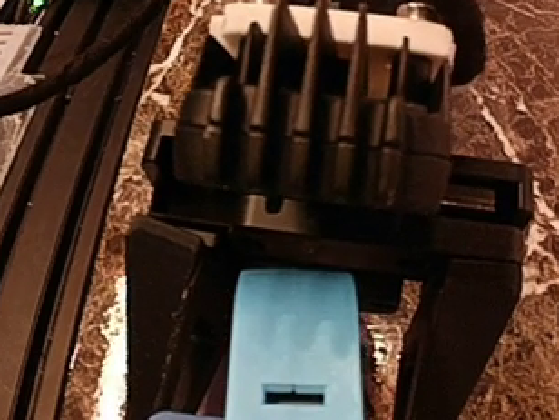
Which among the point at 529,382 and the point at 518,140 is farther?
the point at 518,140

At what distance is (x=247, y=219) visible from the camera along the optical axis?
147 mm

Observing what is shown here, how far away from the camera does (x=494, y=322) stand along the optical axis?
0.451ft

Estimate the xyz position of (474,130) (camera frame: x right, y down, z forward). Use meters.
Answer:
(0.106, -0.043, 0.326)

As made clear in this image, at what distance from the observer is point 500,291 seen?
0.448 ft

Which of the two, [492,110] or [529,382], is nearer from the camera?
[529,382]

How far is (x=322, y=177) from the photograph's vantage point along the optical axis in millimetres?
75

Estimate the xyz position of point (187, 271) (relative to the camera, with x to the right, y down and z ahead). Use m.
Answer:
(-0.021, 0.014, 0.144)

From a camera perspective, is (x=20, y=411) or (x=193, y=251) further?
(x=20, y=411)

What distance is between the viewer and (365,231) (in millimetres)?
139

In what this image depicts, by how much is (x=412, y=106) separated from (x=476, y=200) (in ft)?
0.258

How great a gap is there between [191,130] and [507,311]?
94mm

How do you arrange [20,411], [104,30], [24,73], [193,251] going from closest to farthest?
[193,251] → [20,411] → [24,73] → [104,30]

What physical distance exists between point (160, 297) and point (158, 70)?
0.233m

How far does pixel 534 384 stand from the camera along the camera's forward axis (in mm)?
234

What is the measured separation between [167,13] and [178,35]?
2.6 cm

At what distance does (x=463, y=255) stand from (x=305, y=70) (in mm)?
79

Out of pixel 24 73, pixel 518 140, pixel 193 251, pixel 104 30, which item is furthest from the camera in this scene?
pixel 104 30

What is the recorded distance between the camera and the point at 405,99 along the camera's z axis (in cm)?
7.9

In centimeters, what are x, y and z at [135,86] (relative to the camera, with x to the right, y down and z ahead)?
(-8.2, -6.9, 34.2)

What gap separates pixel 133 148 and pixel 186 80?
0.058 m

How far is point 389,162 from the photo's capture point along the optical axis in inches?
2.81

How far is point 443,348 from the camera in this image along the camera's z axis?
13.9 centimetres
